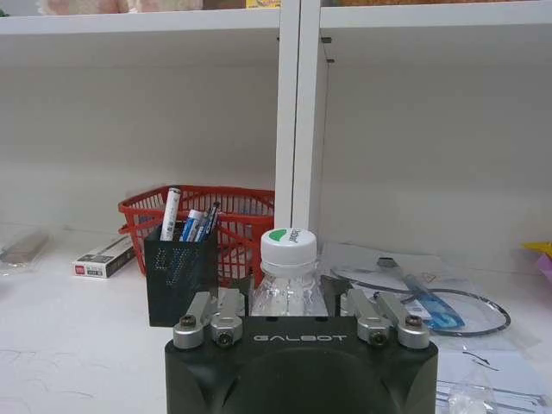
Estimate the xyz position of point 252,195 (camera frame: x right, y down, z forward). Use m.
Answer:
(-0.035, -0.027, 0.614)

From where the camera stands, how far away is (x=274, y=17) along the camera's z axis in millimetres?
322

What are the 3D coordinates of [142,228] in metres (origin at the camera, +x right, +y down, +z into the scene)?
(-0.183, 0.025, 0.479)

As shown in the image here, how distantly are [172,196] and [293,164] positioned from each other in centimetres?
17.6

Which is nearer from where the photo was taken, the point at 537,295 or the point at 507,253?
the point at 537,295

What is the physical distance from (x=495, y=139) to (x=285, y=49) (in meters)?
0.393

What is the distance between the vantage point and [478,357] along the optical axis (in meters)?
0.344

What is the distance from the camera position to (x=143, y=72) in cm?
60.5

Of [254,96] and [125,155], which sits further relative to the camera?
[125,155]

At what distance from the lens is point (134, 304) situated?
1.466ft

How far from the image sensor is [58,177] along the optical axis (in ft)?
2.292

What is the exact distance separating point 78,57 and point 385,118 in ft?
1.607

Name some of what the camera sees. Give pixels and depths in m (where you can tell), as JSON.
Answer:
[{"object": "small clear bottle", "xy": [288, 274]}, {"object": "black pen holder", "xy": [179, 274], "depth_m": 0.383}, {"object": "red basket", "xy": [230, 212]}]

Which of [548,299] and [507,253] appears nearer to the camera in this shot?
[548,299]

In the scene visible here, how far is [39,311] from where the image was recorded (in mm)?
426

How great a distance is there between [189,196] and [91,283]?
0.731ft

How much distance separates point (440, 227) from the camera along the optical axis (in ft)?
1.886

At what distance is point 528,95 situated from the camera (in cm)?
49.8
